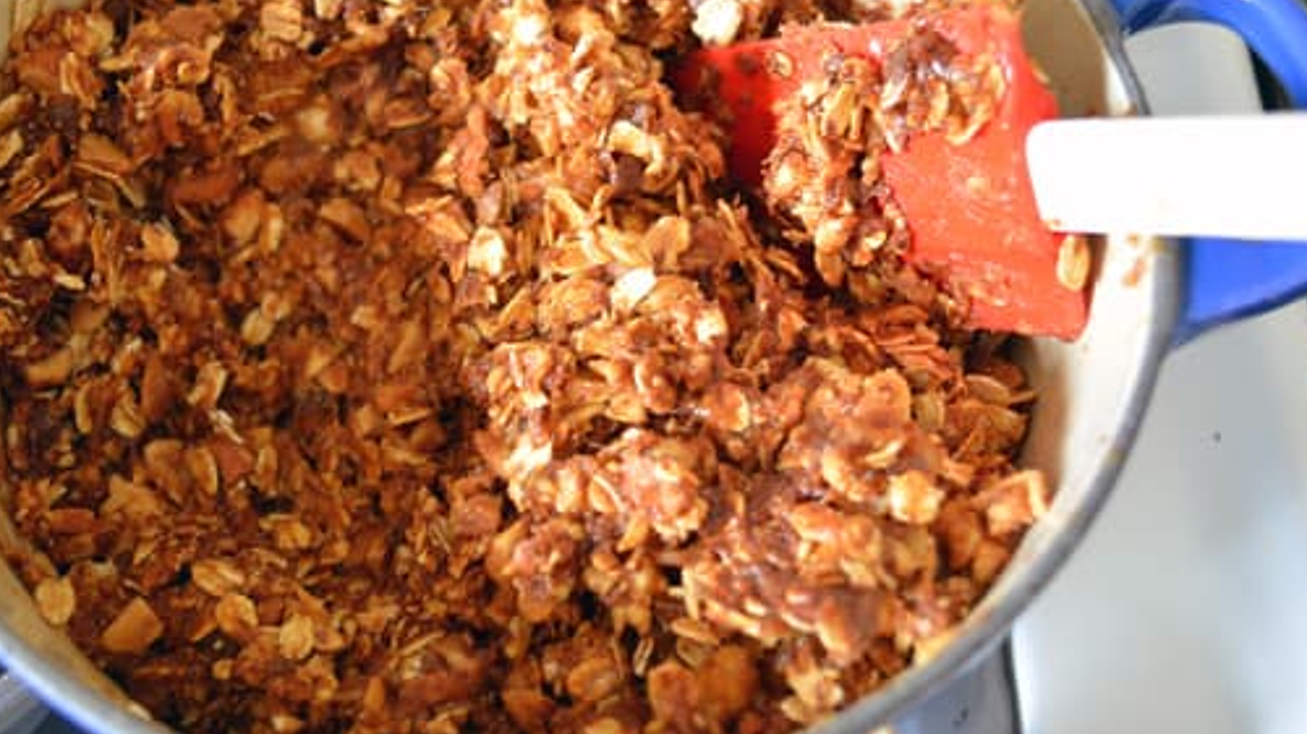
**Question:** camera to the red spatula at pixel 931,163 longer than camera to the white spatula handle at pixel 1216,176? Answer yes or no.
**Answer:** yes

**Question:** How far from the camera would you say the pot handle at pixel 1284,58 is?
**Answer:** It's roughly 44.3 centimetres from the lens.

**Question:** Depth reading at the surface at 992,447?
**Answer:** Approximately 47.4 centimetres.

**Question:** Please give distance of the white spatula handle at pixel 1216,176 from the pot handle at pixel 1284,58.
**Answer:** Estimated: 5.0 centimetres.

**Question:** Can you measure the surface at 471,636 to the red spatula at pixel 931,163?
**Answer:** They're about 13.2 centimetres apart.

**Question:** I want to know how far the surface at 641,3 is from the camera.
**Answer:** Maybe 52.0 centimetres.

